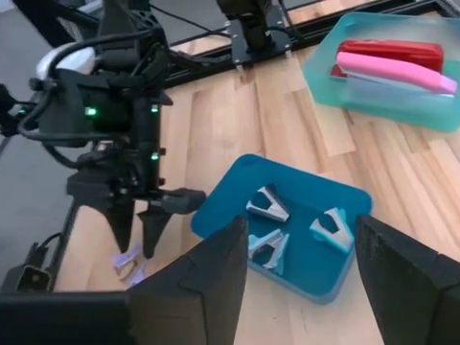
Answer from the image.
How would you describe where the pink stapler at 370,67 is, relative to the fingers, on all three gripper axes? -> Relative to the jaws and in their own frame, the pink stapler at 370,67 is 12.8 cm right, 4.3 cm up and 38.3 cm forward.
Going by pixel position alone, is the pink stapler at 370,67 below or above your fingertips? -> The pink stapler at 370,67 appears above the fingertips in the shot.
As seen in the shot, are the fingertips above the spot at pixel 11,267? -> Yes.
